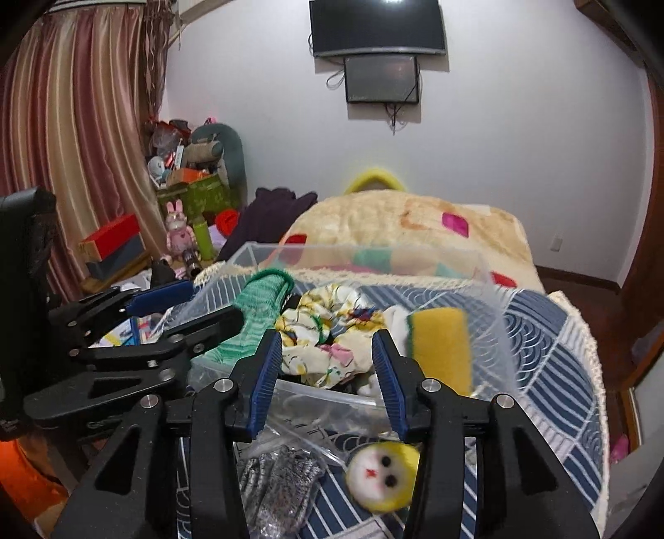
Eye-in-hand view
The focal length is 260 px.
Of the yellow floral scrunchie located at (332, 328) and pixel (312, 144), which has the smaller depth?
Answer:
the yellow floral scrunchie located at (332, 328)
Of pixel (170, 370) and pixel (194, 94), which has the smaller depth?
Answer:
pixel (170, 370)
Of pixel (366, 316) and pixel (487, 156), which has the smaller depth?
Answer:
pixel (366, 316)
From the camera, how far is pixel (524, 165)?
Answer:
104.2 centimetres
